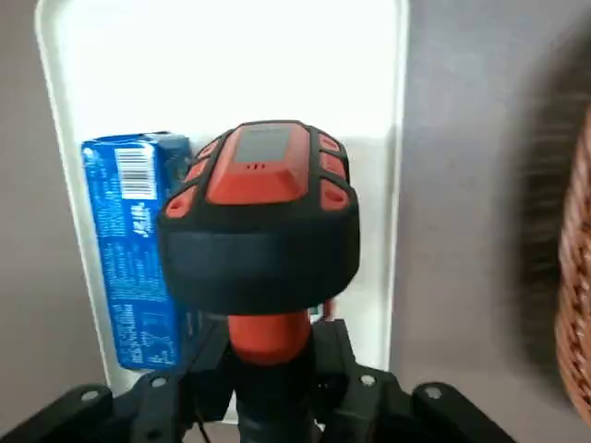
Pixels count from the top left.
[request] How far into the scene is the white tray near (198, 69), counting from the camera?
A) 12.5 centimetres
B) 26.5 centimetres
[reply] B
